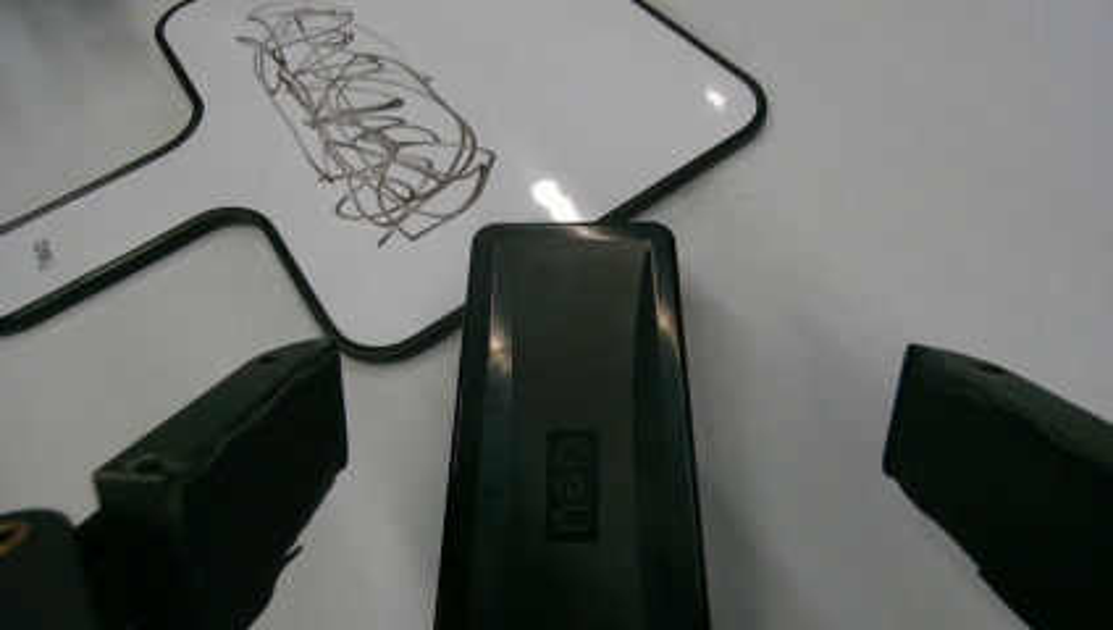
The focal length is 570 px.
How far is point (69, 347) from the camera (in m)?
0.168
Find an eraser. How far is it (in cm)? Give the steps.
Pixel: (570, 434)
Endpoints: (455, 426), (689, 426)
Apparent span = 689 − 455 = 234 px
Real span ≈ 4.7 cm
Distance from the camera = focal length × real span ÷ apparent span = 570 × 4.7 ÷ 234 = 11.4 cm
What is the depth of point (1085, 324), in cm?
15.0
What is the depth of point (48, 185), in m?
0.201
